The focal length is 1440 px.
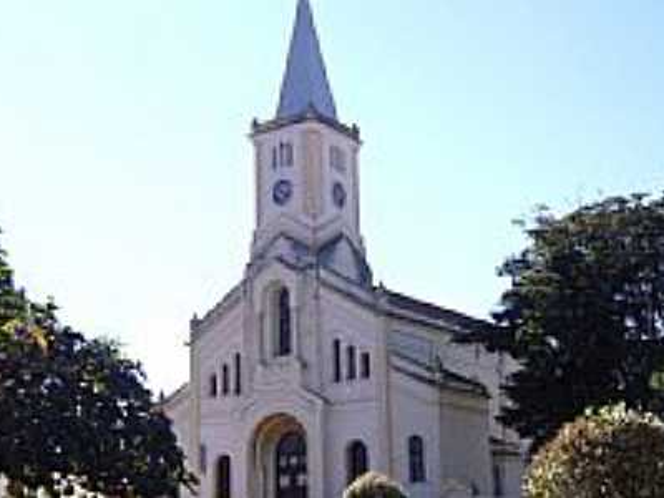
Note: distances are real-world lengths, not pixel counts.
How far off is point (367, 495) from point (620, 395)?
37.6 feet

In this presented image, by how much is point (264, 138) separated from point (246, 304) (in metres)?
9.44

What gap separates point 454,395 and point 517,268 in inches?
392

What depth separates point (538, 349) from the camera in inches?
1834

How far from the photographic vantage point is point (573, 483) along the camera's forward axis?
77.1ft

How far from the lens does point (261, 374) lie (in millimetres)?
60053

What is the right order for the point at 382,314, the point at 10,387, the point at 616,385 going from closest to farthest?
the point at 10,387
the point at 616,385
the point at 382,314

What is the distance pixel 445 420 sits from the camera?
56547mm

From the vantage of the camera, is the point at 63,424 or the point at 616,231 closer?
the point at 63,424

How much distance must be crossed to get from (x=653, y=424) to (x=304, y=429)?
35987 millimetres

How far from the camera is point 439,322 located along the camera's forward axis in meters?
63.7

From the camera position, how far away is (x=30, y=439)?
1105 inches

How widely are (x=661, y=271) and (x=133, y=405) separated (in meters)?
20.8

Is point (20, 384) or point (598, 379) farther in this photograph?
point (598, 379)

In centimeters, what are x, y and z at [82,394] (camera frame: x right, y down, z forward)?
(-524, 305, 3031)

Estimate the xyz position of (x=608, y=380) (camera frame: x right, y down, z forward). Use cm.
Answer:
(861, 411, 4503)

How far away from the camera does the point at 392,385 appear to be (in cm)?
5745

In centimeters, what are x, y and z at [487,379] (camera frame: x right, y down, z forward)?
(712, 598, 6634)

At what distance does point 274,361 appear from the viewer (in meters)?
60.0

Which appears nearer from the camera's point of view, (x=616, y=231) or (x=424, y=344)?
(x=616, y=231)

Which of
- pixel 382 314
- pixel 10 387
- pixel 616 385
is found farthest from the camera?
pixel 382 314

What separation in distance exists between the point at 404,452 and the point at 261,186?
1591 cm

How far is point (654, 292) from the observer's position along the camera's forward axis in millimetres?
45911
